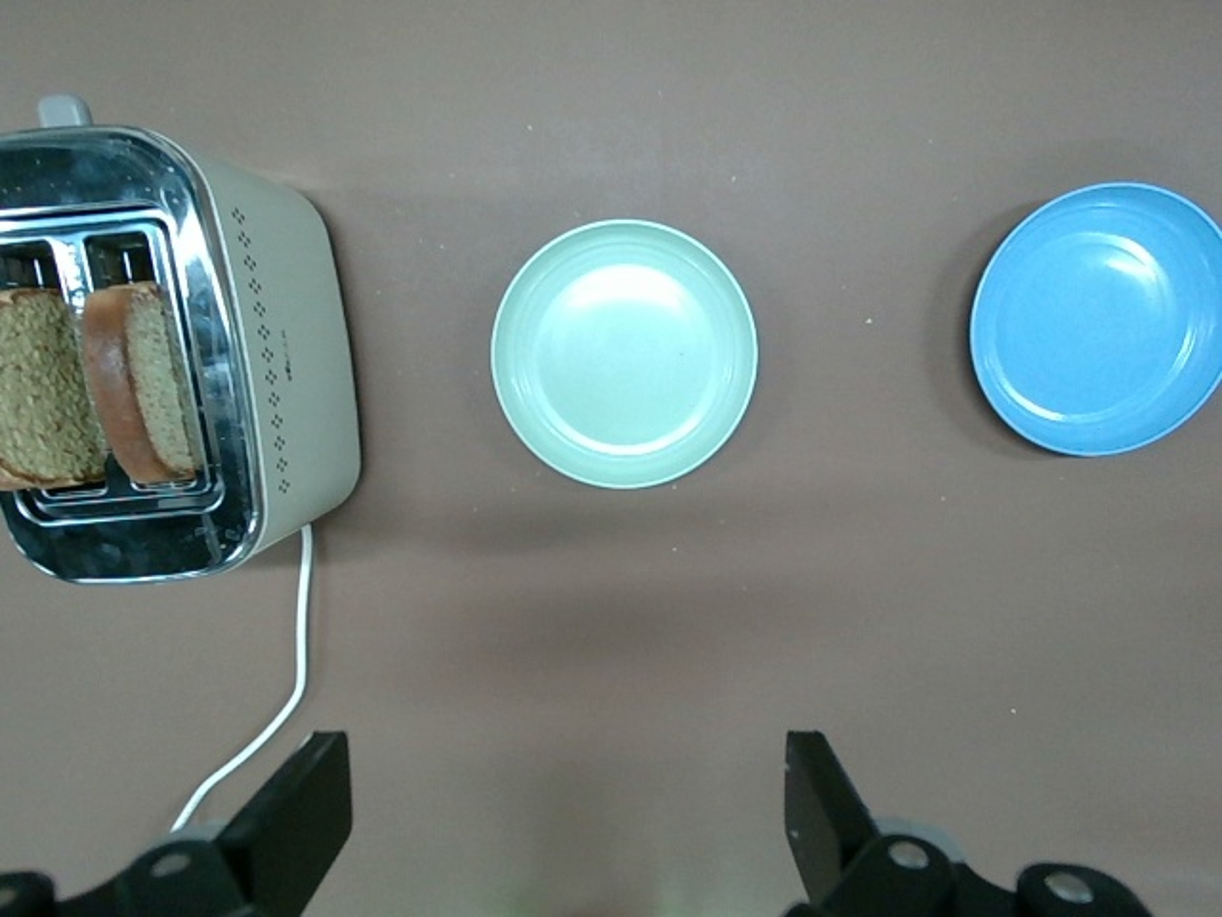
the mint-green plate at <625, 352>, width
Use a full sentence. The mint-green plate at <625, 352> is roughly 20.0 centimetres across.
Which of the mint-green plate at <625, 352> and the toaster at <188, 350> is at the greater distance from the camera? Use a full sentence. Checking the mint-green plate at <625, 352> against the toaster at <188, 350>, the farther from the camera turns out to be the mint-green plate.
